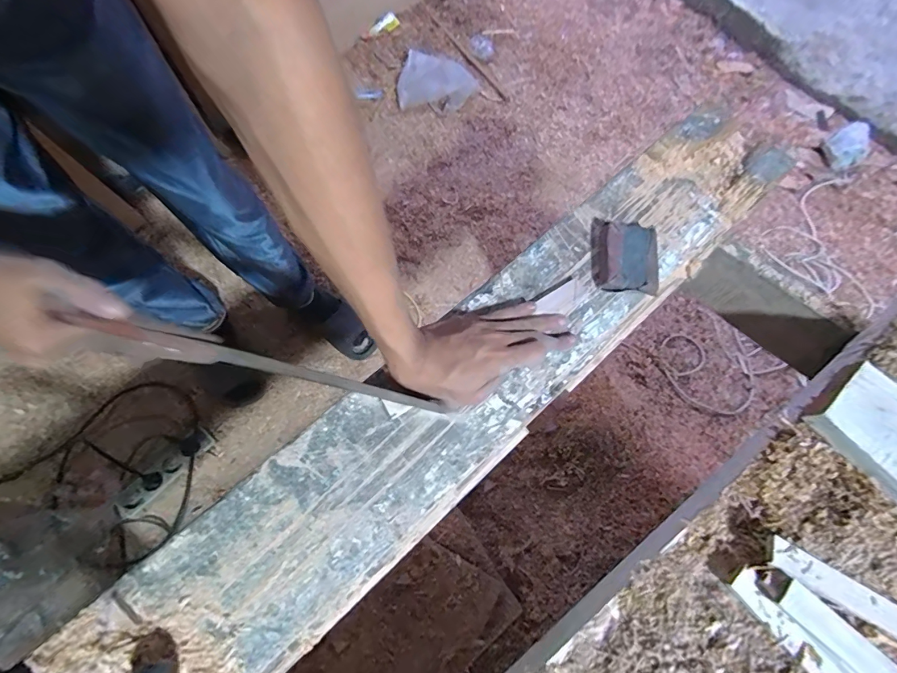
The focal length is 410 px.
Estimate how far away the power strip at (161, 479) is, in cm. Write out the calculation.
Opposite edges: (203, 428), (117, 514)
True size ≈ 25.3 cm
Apparent size = √((203 - 117)² + (514 - 428)²) = 122 px
Depth = focal length × true size / apparent size = 410 × 25.3 / 122 = 85.0 cm
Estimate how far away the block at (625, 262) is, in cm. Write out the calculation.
Opposite edges: (618, 221), (618, 292)
True size ≈ 7.3 cm
Apparent size = 292 - 221 = 71 px
Depth = focal length × true size / apparent size = 410 × 7.3 / 71 = 42.2 cm
